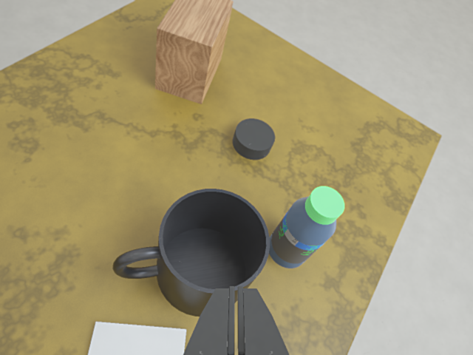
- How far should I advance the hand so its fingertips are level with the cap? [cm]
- Around 32.1cm
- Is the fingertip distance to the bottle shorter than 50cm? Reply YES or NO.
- YES
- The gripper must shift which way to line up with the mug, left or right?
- Left
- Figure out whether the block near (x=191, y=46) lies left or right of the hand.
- Left
